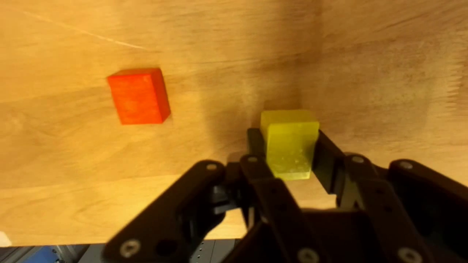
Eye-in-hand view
The longest visible dimension of the green block @ (288, 126) is 42 mm.
Edge to edge, the green block @ (288, 126) spans 28 mm.
